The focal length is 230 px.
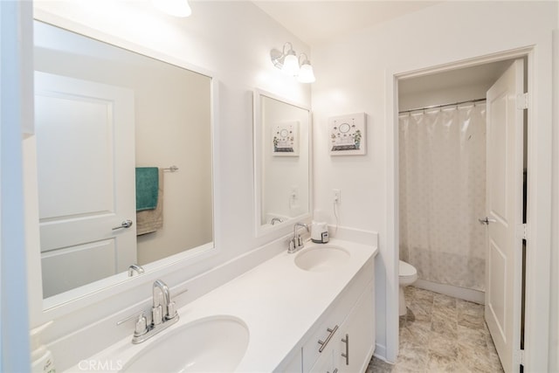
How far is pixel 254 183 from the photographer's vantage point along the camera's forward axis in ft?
4.64

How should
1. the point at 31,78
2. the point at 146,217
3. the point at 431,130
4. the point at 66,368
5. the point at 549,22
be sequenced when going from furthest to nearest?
the point at 431,130 > the point at 549,22 > the point at 146,217 > the point at 66,368 > the point at 31,78

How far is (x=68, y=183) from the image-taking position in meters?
0.77

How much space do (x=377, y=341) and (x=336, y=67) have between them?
6.94 ft

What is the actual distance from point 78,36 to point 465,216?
128 inches

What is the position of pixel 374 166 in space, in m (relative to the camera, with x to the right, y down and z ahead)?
(0.69, -0.15, 1.71)

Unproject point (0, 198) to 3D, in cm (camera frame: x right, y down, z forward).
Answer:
(-32, 1, 27)

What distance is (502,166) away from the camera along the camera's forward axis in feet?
5.32

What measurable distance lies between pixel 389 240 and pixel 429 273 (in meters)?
1.50

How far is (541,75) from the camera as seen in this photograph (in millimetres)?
1215

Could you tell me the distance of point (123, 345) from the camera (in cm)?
79

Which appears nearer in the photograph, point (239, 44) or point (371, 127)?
point (239, 44)

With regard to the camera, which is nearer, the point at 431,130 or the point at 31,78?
the point at 31,78

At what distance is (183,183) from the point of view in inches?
43.9

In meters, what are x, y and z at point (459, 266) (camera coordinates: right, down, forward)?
(1.94, 0.86, 2.52)

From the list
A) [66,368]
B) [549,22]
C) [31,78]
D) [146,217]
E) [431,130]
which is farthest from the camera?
[431,130]

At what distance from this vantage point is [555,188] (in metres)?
1.21

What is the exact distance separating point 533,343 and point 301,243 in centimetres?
137

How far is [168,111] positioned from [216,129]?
23 centimetres

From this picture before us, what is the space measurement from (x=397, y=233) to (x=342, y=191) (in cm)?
49

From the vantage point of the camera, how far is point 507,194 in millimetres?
1511

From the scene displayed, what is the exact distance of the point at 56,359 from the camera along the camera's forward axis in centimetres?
68

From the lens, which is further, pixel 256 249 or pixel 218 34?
pixel 256 249
